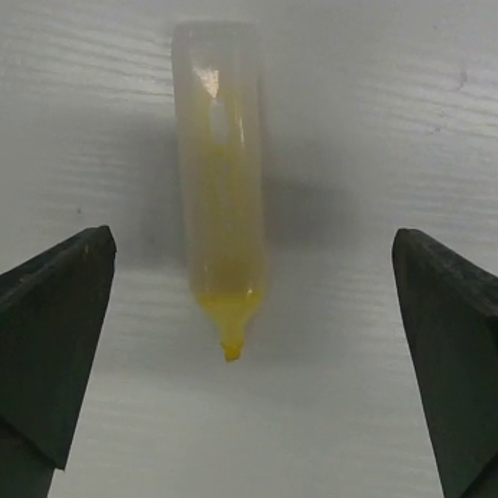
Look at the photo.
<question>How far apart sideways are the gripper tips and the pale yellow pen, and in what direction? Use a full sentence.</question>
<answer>I need to move sideways to line up with the pale yellow pen, and the move is 0.009 metres to the left.</answer>
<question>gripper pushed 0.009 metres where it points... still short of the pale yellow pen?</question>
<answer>Yes.</answer>
